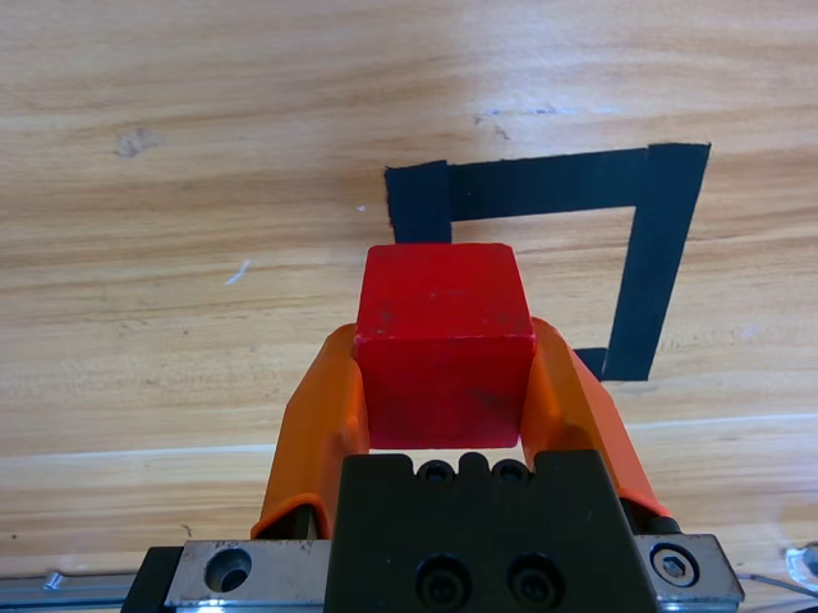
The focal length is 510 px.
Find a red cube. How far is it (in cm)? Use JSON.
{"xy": [444, 341], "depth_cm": 11.1}
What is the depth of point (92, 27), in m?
0.138
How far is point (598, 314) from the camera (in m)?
0.195
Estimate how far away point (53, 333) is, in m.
0.202
